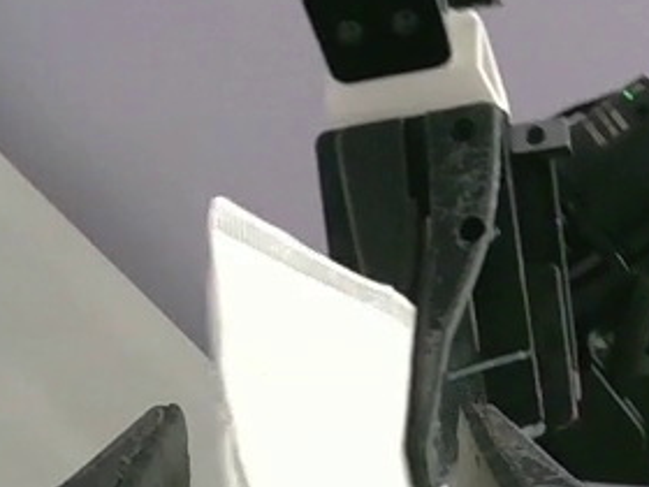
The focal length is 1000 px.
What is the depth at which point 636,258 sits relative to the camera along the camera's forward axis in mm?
383

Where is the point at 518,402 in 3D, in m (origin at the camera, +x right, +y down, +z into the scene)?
(0.058, 0.048, 0.297)

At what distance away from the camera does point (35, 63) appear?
36.75 inches

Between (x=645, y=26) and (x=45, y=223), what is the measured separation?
514mm

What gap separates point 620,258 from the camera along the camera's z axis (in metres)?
0.38

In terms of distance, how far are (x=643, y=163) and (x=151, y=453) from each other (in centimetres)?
29.3

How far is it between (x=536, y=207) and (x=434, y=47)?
0.06 meters

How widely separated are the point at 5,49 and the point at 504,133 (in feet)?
2.43

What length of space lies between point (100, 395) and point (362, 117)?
443 mm

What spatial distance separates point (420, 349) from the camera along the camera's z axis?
0.837ft

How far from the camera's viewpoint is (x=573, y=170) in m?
0.37

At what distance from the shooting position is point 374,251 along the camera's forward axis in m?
0.29

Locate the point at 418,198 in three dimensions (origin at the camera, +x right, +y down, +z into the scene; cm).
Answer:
(2.8, -1.3, 29.8)

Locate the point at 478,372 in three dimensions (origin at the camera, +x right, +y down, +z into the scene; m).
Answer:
(0.044, 0.037, 0.284)

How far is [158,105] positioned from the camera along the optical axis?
90.3 centimetres

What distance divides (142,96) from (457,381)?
0.69 m

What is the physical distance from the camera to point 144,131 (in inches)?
35.84

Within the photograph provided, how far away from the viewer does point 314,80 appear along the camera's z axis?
2.820 feet
